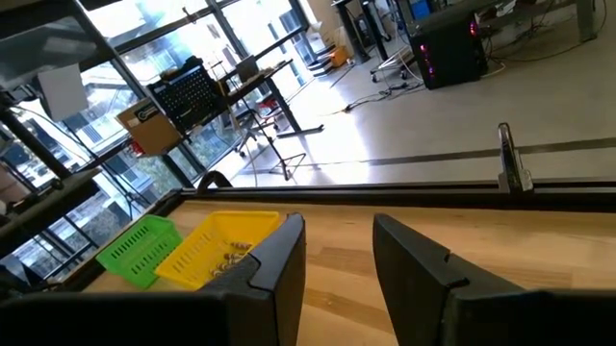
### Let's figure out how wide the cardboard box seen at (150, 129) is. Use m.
0.27

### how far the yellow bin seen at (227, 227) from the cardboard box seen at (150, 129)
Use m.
2.12

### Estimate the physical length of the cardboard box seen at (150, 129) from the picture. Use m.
0.38

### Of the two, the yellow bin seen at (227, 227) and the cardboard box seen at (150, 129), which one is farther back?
cardboard box

